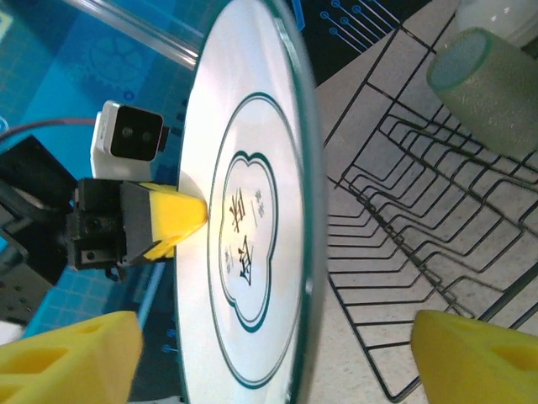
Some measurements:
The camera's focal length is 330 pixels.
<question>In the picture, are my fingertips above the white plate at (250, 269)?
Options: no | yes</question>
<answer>no</answer>
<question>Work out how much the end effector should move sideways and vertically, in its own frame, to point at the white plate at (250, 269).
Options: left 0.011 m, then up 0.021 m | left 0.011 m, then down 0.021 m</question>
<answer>left 0.011 m, then down 0.021 m</answer>
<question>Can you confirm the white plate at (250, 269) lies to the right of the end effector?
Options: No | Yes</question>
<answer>No</answer>
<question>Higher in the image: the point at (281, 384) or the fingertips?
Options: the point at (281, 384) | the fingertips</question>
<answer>the fingertips</answer>
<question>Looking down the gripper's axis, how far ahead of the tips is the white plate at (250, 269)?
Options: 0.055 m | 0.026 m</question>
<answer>0.055 m</answer>
